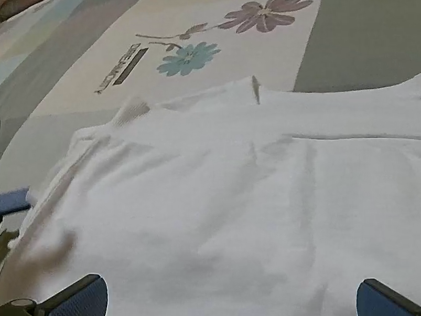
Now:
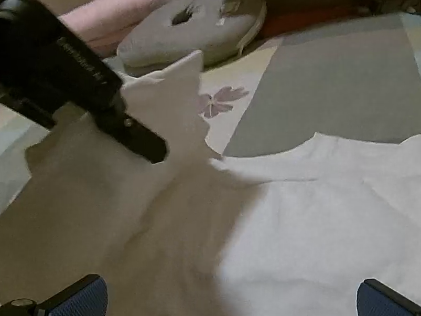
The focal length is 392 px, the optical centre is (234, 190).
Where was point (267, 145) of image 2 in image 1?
[357, 75]
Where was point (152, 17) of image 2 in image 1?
out of view
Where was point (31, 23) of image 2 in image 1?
moved
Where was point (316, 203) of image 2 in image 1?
out of view
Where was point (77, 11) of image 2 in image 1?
out of view
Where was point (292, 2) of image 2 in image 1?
out of view
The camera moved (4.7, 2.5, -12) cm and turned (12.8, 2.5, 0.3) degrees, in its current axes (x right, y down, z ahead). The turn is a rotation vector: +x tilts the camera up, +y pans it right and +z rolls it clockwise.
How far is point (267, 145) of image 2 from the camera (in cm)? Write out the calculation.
Match in image 1: (357, 75)
Lens distortion: too large to triangulate
Estimated depth ≈ 42.5 cm
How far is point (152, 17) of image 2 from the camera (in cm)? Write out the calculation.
Match in image 1: out of view, so can't triangulate
Estimated depth ≈ 83.2 cm
